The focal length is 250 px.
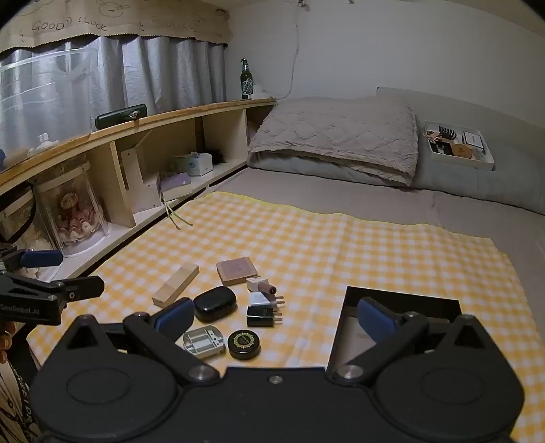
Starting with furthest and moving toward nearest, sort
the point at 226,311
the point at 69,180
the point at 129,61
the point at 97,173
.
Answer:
1. the point at 129,61
2. the point at 97,173
3. the point at 69,180
4. the point at 226,311

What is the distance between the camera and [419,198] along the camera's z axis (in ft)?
2.78

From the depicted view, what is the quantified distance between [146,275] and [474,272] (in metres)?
0.76

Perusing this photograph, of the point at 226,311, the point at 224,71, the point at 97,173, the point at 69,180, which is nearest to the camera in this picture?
the point at 226,311

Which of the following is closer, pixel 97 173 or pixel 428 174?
pixel 97 173

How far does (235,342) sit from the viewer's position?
35.9 cm

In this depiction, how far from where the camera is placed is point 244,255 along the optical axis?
23.16 inches

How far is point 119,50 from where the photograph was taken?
2.158 ft

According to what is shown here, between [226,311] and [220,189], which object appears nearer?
[226,311]

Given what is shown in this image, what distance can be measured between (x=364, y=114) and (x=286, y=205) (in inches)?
20.98

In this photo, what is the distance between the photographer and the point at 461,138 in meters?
0.89

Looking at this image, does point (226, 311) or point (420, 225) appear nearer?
point (226, 311)

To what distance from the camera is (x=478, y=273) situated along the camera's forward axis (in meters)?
0.47

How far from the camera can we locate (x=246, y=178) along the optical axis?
1.01m

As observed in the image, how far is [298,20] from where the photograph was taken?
993 millimetres

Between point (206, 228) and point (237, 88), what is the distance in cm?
107.8

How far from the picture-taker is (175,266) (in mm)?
531

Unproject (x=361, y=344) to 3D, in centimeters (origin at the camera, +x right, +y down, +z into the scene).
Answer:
(13.0, 16.8, 35.9)

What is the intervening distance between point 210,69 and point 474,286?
1.53 meters

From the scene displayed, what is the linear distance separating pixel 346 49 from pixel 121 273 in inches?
53.51

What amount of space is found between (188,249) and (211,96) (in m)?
1.06

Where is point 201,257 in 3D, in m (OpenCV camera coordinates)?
(-0.176, 0.048, 0.566)

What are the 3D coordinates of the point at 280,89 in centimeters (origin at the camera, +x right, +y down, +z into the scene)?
(1.2, -82.1, 124.7)
